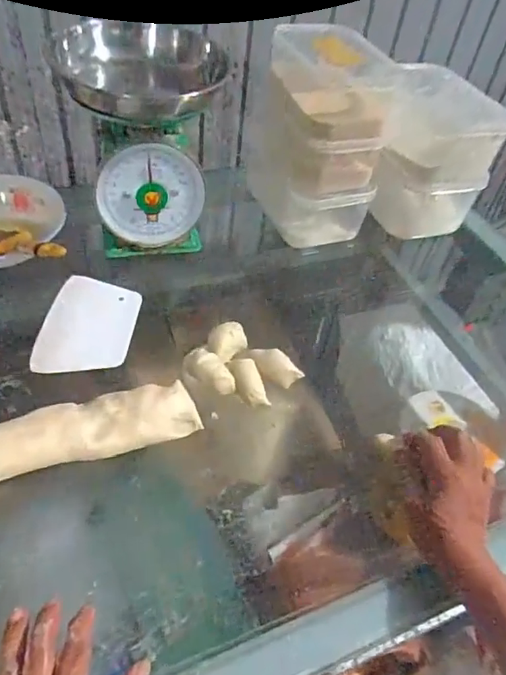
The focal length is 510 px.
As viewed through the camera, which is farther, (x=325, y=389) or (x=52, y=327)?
(x=325, y=389)

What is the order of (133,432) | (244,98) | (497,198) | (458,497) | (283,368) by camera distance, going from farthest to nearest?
1. (497,198)
2. (244,98)
3. (283,368)
4. (133,432)
5. (458,497)

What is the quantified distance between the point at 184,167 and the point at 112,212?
0.109m

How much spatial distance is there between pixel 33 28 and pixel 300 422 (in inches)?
34.55

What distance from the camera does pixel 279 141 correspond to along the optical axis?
2.328ft

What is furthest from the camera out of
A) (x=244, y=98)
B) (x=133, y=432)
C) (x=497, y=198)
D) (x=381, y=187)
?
(x=497, y=198)

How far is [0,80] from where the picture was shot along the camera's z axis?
850mm

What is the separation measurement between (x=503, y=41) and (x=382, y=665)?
147.6cm

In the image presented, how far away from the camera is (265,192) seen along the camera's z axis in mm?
775

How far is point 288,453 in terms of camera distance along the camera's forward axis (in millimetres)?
1109

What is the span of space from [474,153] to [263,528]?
2.396ft

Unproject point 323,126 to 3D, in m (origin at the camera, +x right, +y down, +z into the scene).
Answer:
(0.086, -0.260, 0.633)

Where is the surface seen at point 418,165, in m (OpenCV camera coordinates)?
(0.235, -0.244, 0.731)

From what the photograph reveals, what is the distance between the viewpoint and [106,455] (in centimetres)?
48.2

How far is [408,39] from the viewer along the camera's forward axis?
1176mm

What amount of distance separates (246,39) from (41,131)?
420mm

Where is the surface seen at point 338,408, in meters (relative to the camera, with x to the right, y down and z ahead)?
(0.209, 0.172, 1.253)

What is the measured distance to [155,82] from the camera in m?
0.641

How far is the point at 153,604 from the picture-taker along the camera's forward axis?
0.971 metres

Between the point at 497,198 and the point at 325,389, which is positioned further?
the point at 497,198

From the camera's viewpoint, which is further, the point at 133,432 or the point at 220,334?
the point at 220,334

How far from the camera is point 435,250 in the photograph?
103.1cm

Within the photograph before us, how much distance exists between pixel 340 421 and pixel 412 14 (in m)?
0.940
